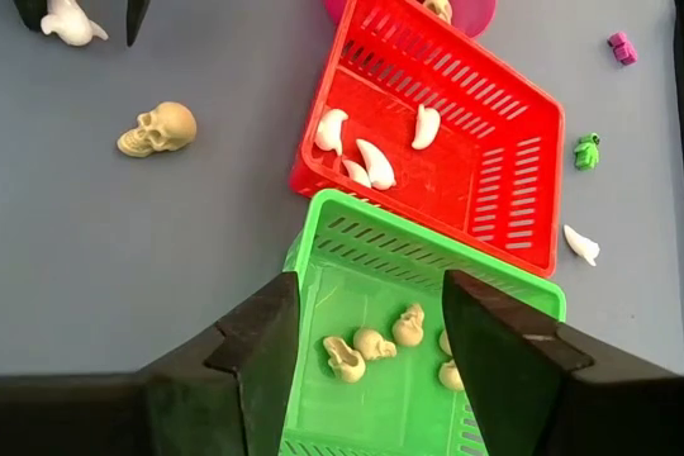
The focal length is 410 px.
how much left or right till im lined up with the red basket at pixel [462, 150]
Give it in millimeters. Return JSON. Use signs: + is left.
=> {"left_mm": -77}
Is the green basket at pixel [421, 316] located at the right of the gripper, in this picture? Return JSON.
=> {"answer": true}
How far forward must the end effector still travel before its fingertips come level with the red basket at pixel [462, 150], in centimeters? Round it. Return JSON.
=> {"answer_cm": 18}
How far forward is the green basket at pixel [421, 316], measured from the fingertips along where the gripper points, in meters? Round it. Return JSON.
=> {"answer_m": 0.10}
